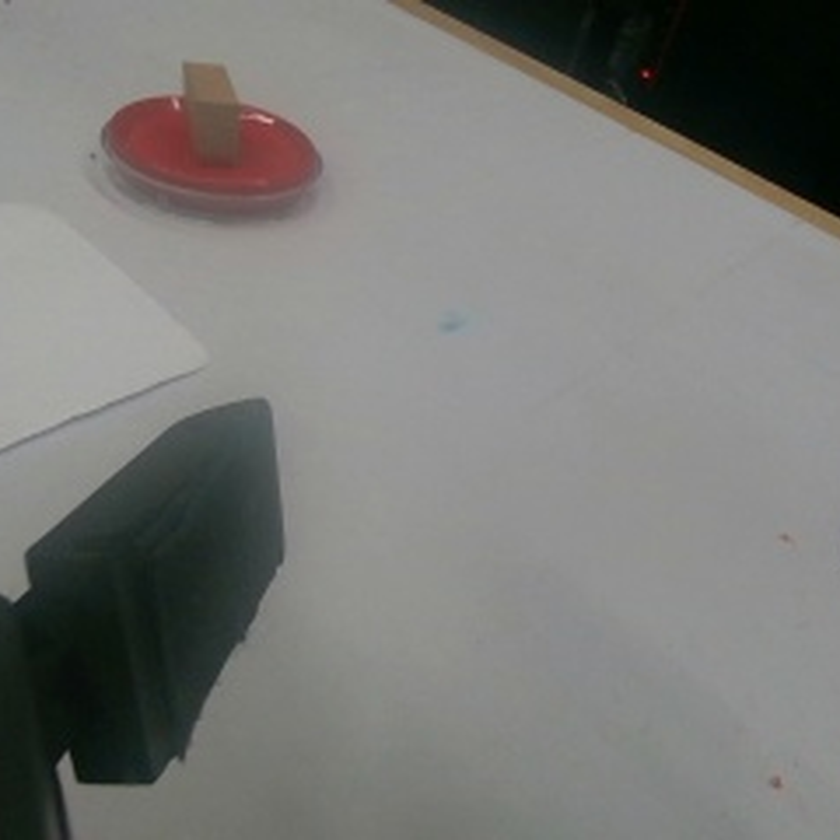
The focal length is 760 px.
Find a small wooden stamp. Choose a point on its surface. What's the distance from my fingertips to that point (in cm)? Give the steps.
Where the fingertips would meet: pixel (566, 464), depth ~ 11.2 cm
Small wooden stamp: pixel (208, 110), depth ~ 26.5 cm
Forward = object depth - fingertip depth = 26.5 - 11.2 = 15.3 cm
Right of the fingertips ~ -11.3 cm
Down from the fingertips ~ -11.5 cm
Total distance = sqrt(forward**2 + right**2 + down**2) = sqrt(15.3**2 + (-11.3)**2 + (-11.5)**2) = 22.2 cm
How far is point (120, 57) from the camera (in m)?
0.360
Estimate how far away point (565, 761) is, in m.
0.161
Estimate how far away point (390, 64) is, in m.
0.453
